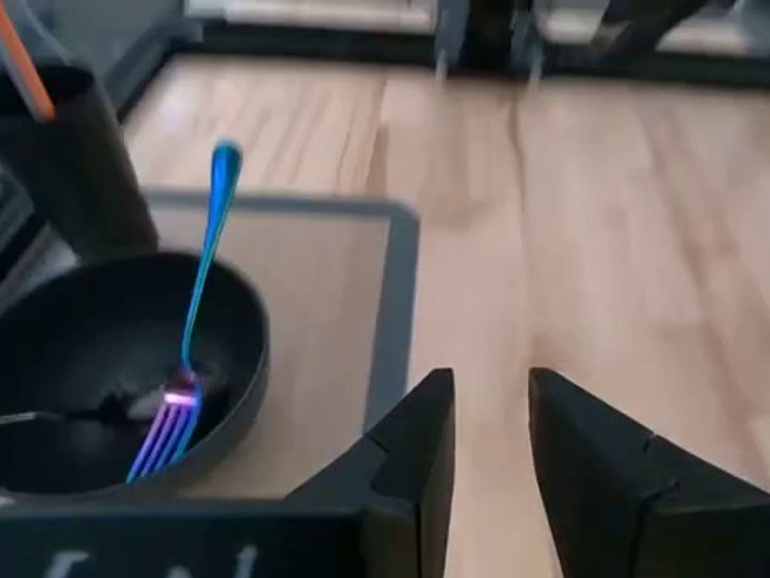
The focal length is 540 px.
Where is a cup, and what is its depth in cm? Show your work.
Position in the image: (70, 166)
Edge pixels: (28, 194), (117, 122)
Size in the image = sqrt((117 - 28)^2 + (194 - 122)^2) = 114 px
Physical size ≈ 7.2 cm
Depth = focal length * physical size / size in the image = 540 * 7.2 / 114 = 34.1 cm
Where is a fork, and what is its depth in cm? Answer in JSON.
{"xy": [181, 399], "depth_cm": 31.1}
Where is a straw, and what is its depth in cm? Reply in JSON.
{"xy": [14, 60], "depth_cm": 26.4}
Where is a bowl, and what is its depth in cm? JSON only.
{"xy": [78, 338], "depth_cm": 30.9}
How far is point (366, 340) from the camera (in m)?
0.373
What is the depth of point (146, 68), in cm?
56.8
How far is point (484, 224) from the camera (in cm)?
45.8
